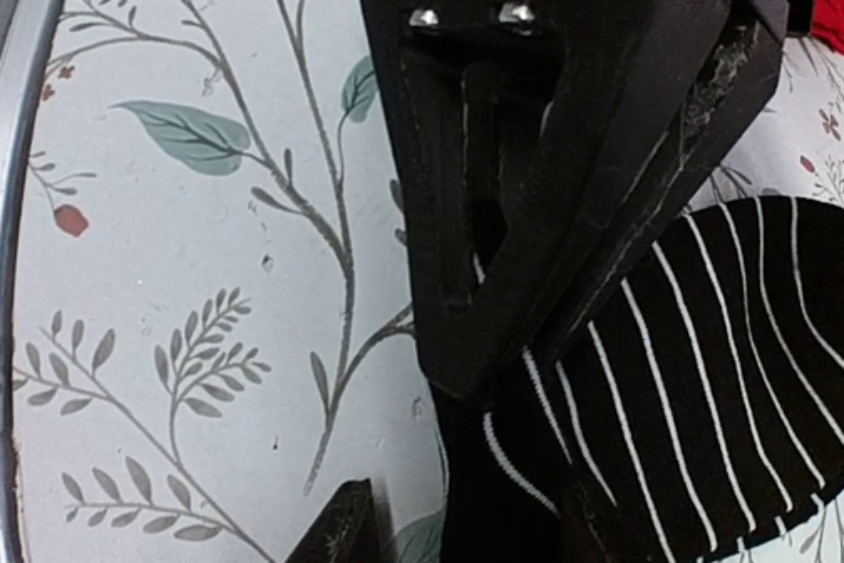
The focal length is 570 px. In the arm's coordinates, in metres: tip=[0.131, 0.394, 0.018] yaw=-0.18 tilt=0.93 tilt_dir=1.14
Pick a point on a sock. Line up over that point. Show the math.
Sock: at (759, 351)
Spot straight below the gripper: (458, 502)
Gap right in the image ≈ 0.083 m
Gap up in the image ≈ 0.030 m
Image right, in the arm's axes = (cos(yaw), sin(yaw)) = (cos(-0.18), sin(-0.18)) = (0.984, -0.179)
Image up, in the arm's axes = (-sin(yaw), cos(yaw)) = (0.179, 0.984)
Move = gap right · image right + gap up · image up = 0.083 · (0.984, -0.179) + 0.030 · (0.179, 0.984) = (0.087, 0.015) m
Goal = tip + move = (0.131, 0.394) + (0.087, 0.015) = (0.218, 0.409) m
Length of the move = √(0.087² + 0.015²) = 0.088 m
Lined up before the move (within 0.02 m)? 0.088 ≥ 0.02, so no
